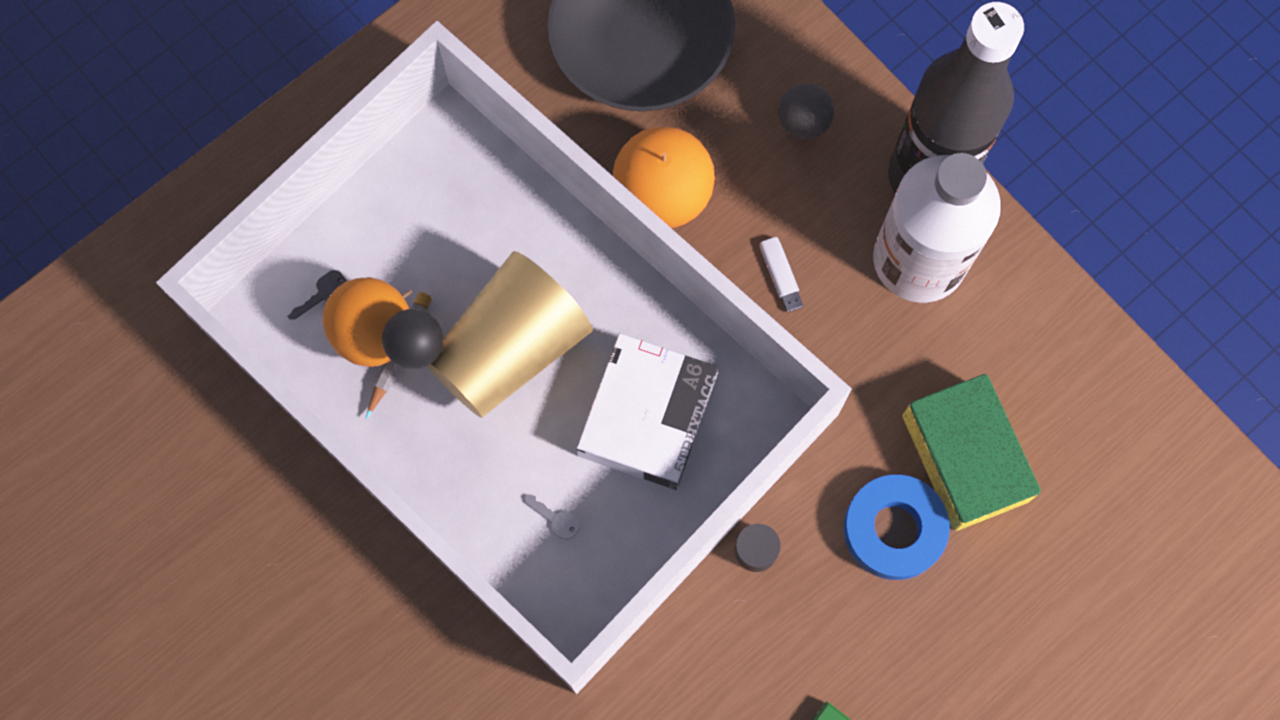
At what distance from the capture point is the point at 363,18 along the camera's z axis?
78.84 inches

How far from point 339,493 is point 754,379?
29.5 cm

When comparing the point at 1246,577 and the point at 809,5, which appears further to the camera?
the point at 809,5

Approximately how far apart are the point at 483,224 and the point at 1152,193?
107.6cm

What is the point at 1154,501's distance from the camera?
110.4 cm

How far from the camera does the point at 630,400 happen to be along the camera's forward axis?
108.8 centimetres

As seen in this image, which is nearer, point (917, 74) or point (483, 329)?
point (483, 329)

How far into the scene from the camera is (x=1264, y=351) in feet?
6.202

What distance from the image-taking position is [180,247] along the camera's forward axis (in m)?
1.152

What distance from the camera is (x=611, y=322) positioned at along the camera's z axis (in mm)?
1134

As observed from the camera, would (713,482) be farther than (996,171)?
No

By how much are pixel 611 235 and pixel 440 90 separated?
167 millimetres

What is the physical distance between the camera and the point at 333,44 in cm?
199.3

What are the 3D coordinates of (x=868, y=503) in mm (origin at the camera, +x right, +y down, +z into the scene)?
(153, 96, 1084)

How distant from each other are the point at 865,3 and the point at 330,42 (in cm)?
66.2

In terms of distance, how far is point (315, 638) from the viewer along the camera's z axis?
1.080m

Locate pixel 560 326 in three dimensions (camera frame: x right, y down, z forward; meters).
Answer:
(-0.052, -0.022, 1.069)

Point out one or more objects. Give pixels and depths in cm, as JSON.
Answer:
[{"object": "cup", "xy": [508, 335], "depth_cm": 105.9}]
